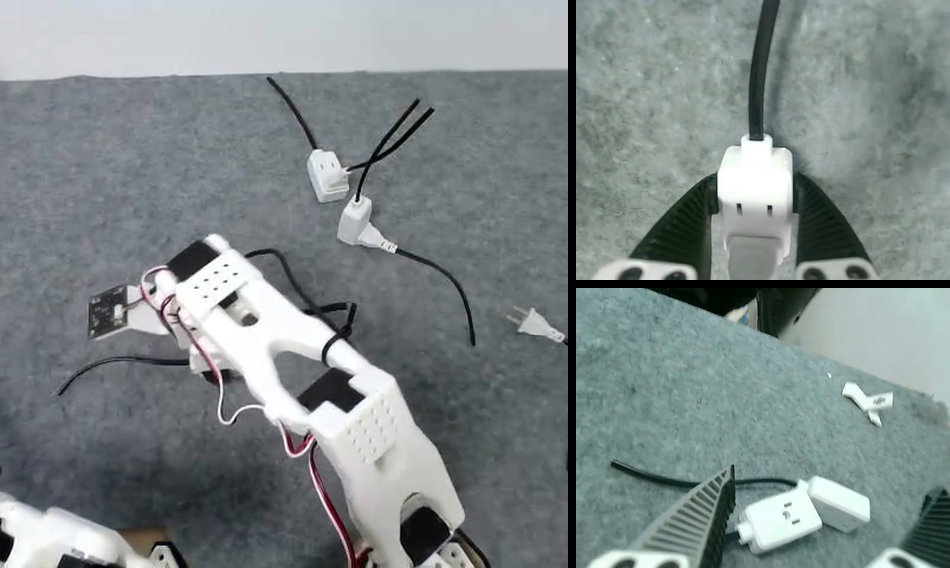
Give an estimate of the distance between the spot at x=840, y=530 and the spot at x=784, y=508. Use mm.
63 mm
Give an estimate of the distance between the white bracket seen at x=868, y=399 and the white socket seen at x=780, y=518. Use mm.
258 mm
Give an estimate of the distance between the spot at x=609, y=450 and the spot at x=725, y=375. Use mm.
132 mm
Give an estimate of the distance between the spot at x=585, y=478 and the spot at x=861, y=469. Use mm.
235 mm
